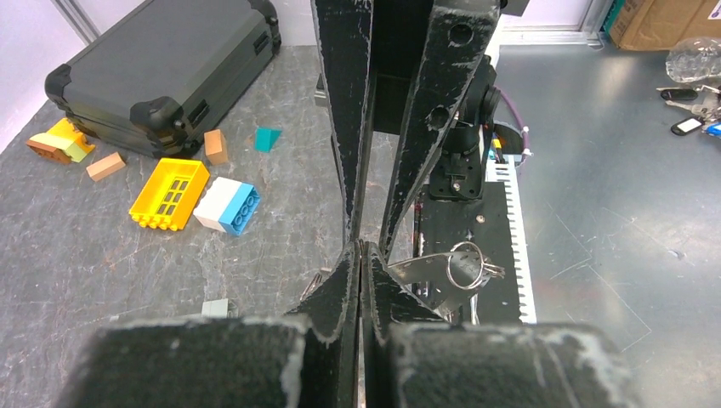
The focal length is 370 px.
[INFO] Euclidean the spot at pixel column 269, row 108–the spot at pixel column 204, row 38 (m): 0.143
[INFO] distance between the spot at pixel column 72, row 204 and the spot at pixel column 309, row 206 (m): 0.361
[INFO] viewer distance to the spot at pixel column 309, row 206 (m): 0.505
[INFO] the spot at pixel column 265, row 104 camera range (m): 0.632
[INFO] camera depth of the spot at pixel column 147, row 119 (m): 0.491
